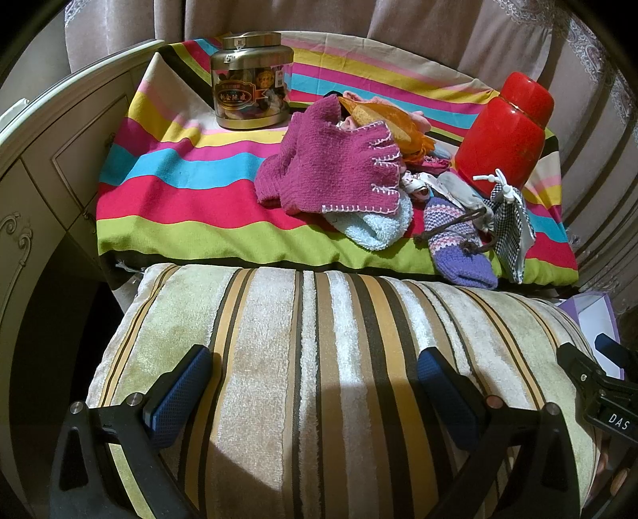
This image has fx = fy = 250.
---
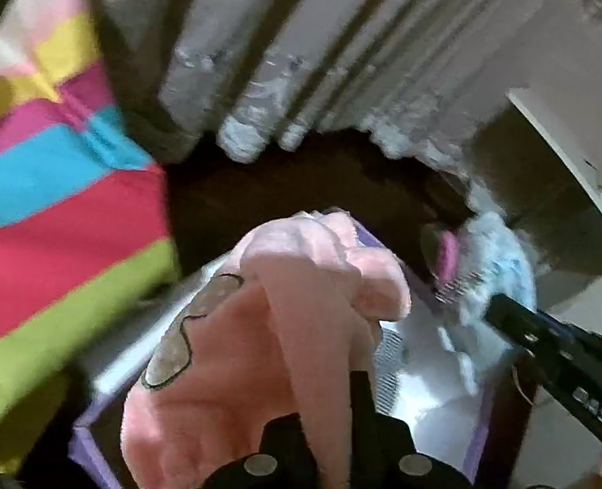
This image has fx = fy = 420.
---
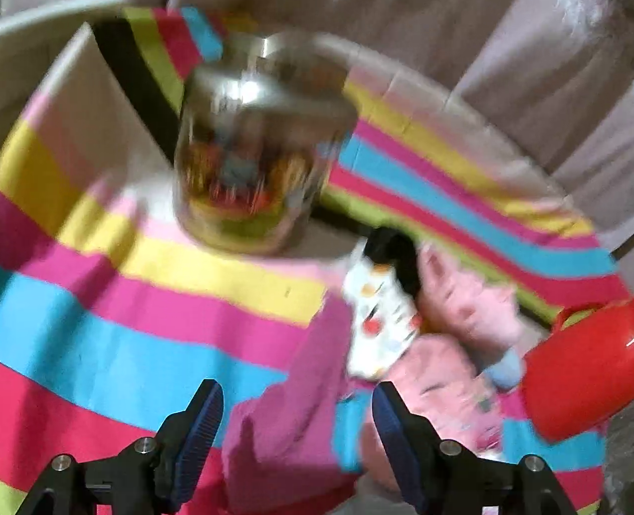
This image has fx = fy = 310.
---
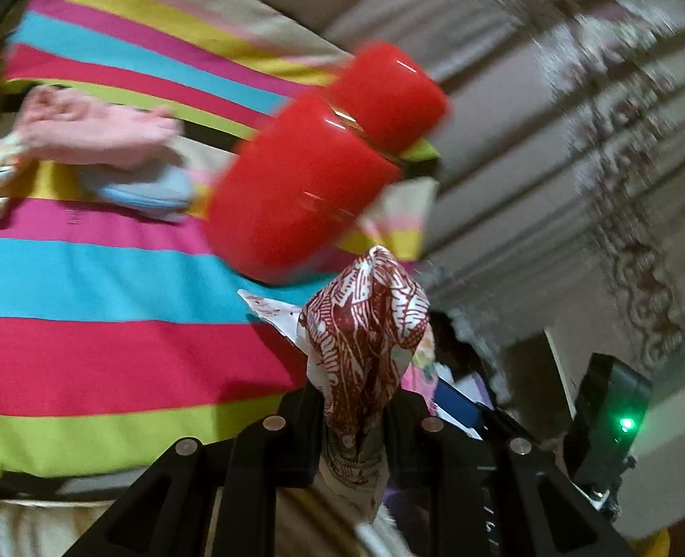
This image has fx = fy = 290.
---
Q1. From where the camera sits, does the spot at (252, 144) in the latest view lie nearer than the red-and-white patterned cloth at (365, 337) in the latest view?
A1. no

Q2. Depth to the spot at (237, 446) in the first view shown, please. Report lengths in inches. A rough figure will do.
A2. 3

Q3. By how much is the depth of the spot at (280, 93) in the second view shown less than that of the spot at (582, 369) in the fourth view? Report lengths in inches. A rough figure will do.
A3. 9

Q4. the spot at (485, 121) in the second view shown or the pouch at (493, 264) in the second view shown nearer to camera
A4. pouch at (493, 264) in the second view shown

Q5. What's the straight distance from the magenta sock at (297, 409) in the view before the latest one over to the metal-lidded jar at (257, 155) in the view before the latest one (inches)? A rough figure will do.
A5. 6

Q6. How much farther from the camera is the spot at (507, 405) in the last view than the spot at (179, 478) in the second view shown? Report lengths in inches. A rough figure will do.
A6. 59

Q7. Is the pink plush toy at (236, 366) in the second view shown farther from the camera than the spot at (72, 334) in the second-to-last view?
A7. no

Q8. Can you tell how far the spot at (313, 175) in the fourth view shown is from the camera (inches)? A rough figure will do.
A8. 8

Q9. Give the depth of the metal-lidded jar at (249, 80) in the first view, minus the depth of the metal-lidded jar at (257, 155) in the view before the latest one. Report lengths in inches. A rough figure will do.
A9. 3

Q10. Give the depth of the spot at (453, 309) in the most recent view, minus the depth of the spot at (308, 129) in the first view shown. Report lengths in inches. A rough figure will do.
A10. 62

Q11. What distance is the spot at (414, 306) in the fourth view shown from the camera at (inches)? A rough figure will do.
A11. 3

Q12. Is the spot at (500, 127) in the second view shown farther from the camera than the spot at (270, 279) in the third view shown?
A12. yes

